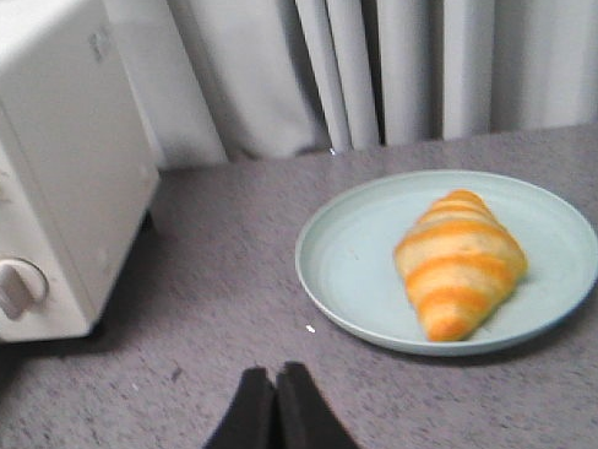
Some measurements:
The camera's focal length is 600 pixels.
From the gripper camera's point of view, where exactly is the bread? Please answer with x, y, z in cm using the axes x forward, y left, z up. 37.7, -11.3, -1.0
